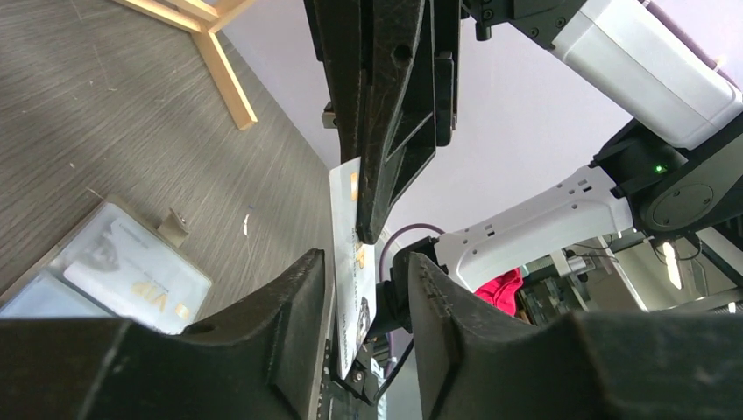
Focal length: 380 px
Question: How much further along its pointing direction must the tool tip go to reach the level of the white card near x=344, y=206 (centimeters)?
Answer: Still 1.3 centimeters.

